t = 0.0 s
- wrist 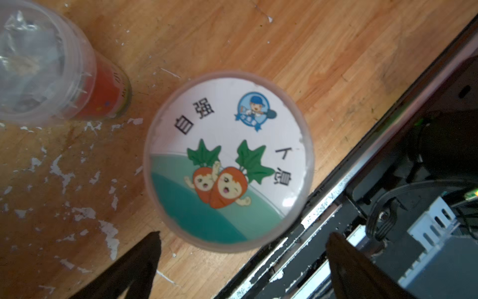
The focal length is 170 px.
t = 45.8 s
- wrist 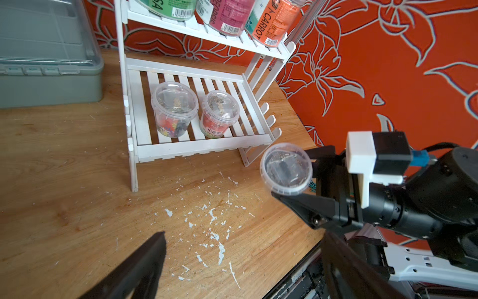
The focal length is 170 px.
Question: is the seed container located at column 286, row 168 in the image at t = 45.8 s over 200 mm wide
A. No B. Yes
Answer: A. No

